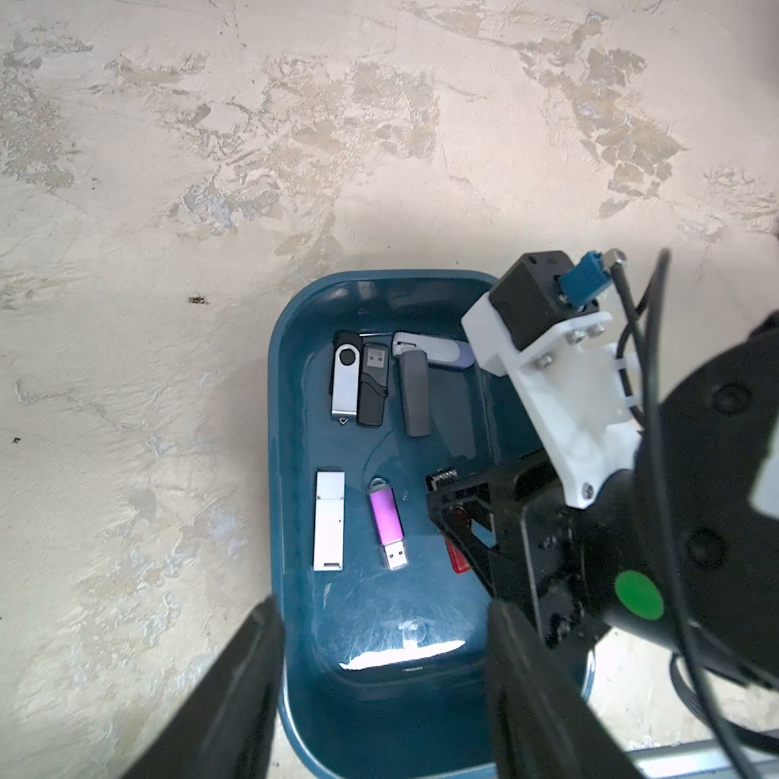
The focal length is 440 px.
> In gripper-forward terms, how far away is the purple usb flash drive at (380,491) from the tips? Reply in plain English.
Along where the gripper points, the separation between its tips and the purple usb flash drive at (380,491) is 15.8 centimeters.
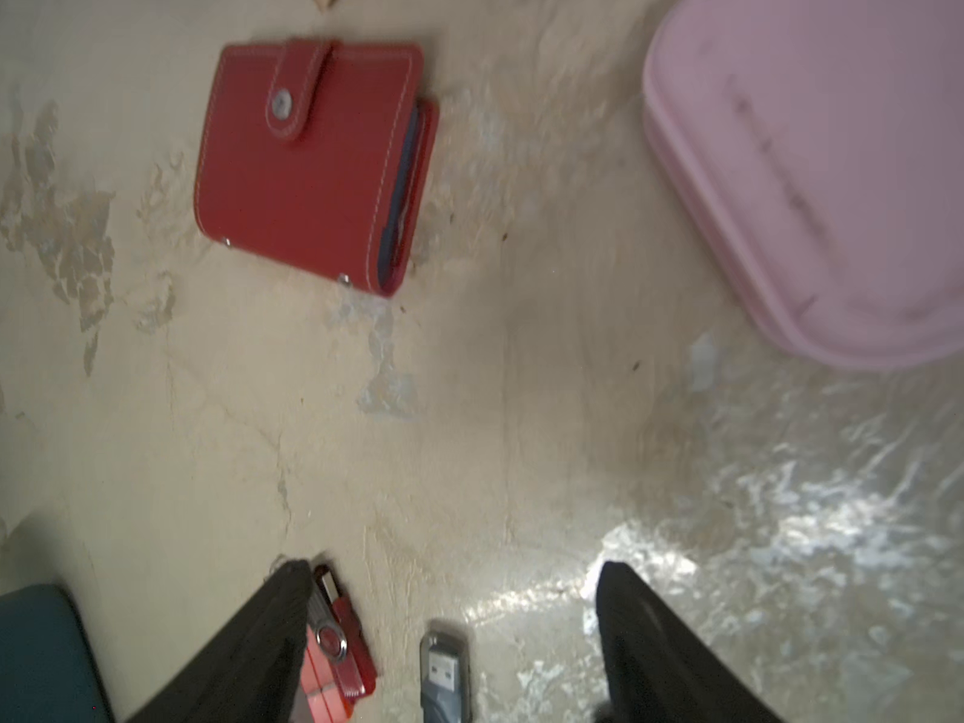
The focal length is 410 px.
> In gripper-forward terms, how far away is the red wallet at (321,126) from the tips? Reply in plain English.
Along where the gripper points, the separation between its tips and the red wallet at (321,126) is 11.1 centimeters.
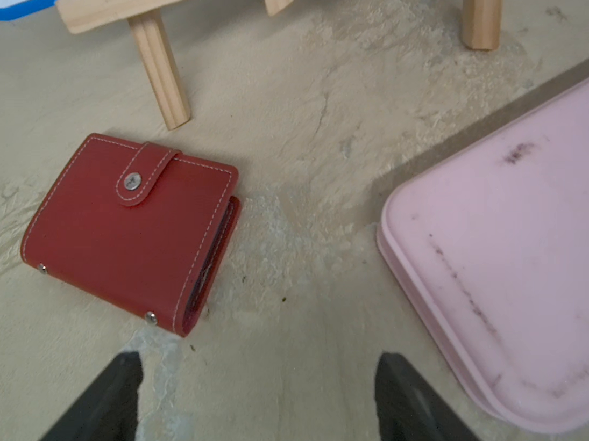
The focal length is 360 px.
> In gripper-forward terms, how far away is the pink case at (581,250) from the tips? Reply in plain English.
Along where the gripper points, the separation between its tips and the pink case at (581,250) is 4.1 centimeters.
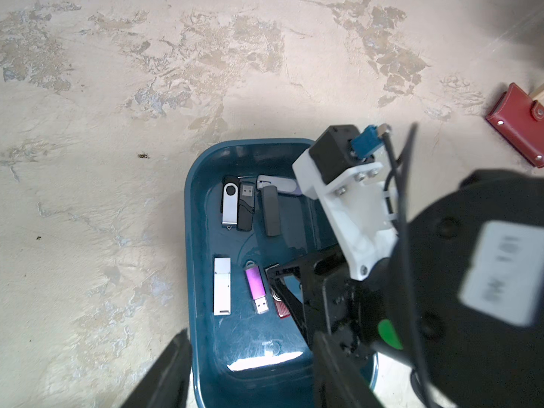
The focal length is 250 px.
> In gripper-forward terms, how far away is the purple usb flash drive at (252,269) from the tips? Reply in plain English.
Along where the gripper points, the separation between its tips and the purple usb flash drive at (252,269) is 15.7 centimeters.
